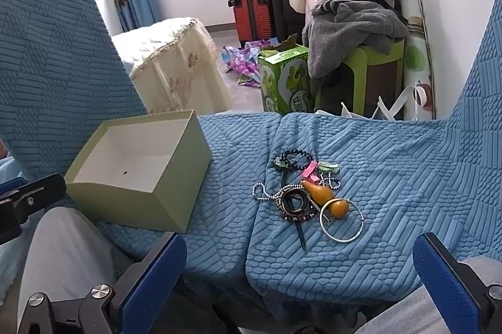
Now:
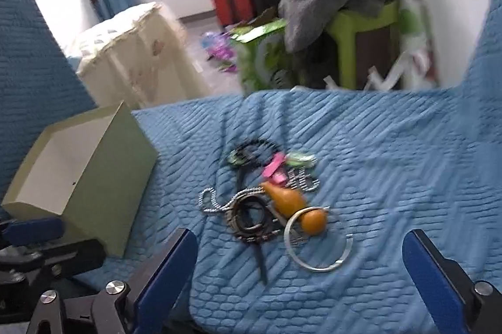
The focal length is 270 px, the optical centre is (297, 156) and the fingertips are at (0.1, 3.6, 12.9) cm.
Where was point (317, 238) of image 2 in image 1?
[340, 220]
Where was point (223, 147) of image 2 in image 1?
[269, 153]
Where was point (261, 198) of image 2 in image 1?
[302, 191]
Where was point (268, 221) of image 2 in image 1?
[307, 207]
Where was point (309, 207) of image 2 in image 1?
[336, 199]
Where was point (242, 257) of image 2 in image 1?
[287, 231]
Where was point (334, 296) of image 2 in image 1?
[352, 259]
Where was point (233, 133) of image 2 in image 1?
[276, 143]
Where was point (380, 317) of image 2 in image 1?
[383, 274]
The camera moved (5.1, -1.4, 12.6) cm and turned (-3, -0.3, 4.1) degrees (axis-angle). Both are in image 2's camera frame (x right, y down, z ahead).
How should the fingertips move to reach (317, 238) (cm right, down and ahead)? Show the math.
Same point in image 1: (340, 220)
Lens distortion: small
Corrected for the turn = (340, 220) rotated by (3, 0.3, -4.1) degrees = (345, 202)
Parallax in y = 202 - 238 = -36 px
Pixels from centre = 202 - 156 = 46 px
Depth = (focal length * move down - pixels from centre * move ahead) / parallax = (270 * (-1.4) - 46 * 12.6) / (-36) = (-378 - 579.6) / (-36) = -957.6 / (-36) = 26.6 cm
Right of the camera ≈ 2.0 cm
Down from the camera ≈ 8.4 cm
Offset = (right, down, depth) - fingertips = (2.0, 8.4, 26.6) - (0.1, 3.6, 12.9) = (1.9, 4.8, 13.7) cm
Is that point where the fingertips would close? no
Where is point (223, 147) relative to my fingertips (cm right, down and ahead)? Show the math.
Same point in image 1: (269, 153)
Lens distortion: small
Corrected for the turn = (269, 153) rotated by (3, 0.3, -4.1) degrees = (270, 141)
Parallax in x = 270 - 223 = 47 px
Pixels from centre = 270 - 297 = -27 px
Depth = (focal length * move right - pixels from centre * move ahead) / parallax = (270 * 5.1 - (-27) * 12.6) / 47 = (1377 - (-340.2)) / 47 = 1717.2 / 47 = 36.5 cm
Right of the camera ≈ -10.3 cm
Down from the camera ≈ -1.3 cm
Offset = (right, down, depth) - fingertips = (-10.3, -1.3, 36.5) - (0.1, 3.6, 12.9) = (-10.4, -4.9, 23.6) cm
Is that point where the fingertips would close? no
